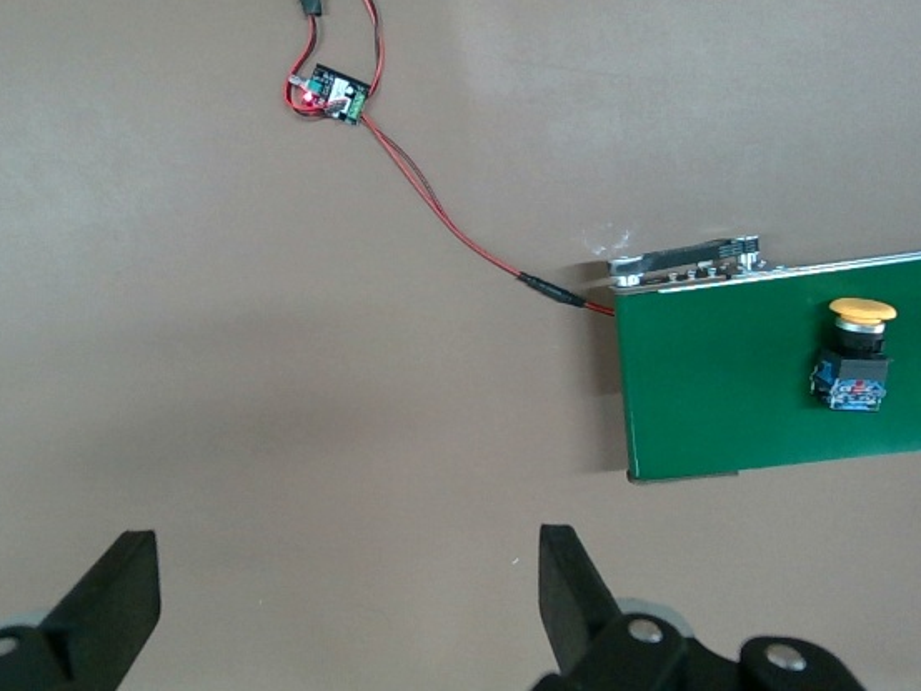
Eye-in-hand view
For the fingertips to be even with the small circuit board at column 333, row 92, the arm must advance 38.7 centimetres.
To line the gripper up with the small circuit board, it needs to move 3.9 centimetres to the left.
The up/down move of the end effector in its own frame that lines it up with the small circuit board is 20.0 centimetres up.
